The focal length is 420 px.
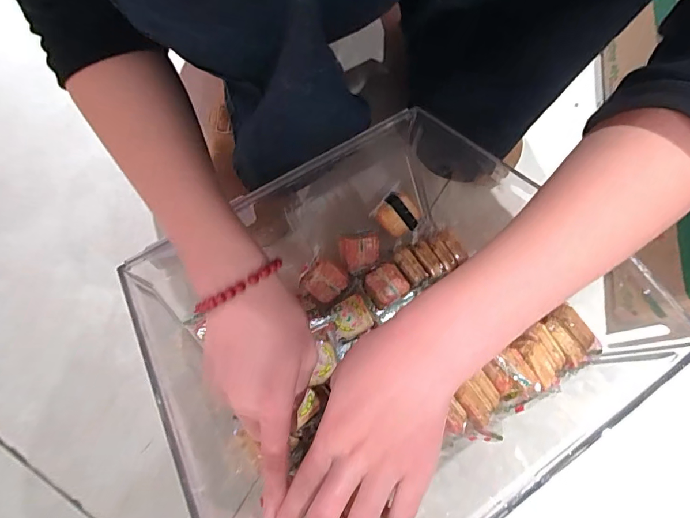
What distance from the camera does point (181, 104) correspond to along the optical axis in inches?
12.27

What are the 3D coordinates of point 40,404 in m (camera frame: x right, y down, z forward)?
(-0.307, 0.147, 0.425)

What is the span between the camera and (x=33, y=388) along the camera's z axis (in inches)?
16.85

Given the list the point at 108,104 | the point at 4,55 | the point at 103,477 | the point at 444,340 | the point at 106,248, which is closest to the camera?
the point at 444,340

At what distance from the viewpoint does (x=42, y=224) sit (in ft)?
1.573

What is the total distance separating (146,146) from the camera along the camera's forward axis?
0.296 meters

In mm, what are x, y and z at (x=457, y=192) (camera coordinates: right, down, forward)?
(128, -75, 478)

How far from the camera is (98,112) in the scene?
0.971 ft

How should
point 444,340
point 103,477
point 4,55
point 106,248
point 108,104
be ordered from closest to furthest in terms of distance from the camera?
point 444,340, point 108,104, point 103,477, point 106,248, point 4,55

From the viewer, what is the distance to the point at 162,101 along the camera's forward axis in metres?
0.296

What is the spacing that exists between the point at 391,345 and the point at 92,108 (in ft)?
0.864

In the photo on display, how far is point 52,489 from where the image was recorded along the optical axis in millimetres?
404

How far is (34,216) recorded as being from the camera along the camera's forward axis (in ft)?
1.585

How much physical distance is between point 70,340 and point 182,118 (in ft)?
0.936

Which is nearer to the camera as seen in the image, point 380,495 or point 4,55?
point 380,495

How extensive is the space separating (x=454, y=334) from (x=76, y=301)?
40.9 centimetres

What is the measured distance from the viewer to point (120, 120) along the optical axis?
29.5cm

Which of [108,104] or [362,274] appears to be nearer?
[108,104]

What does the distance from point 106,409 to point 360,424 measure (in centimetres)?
29.6

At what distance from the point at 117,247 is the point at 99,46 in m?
0.262

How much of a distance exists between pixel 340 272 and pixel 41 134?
421 millimetres

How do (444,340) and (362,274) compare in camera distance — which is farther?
(362,274)

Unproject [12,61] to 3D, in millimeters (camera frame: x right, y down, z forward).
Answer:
(-433, -257, 548)
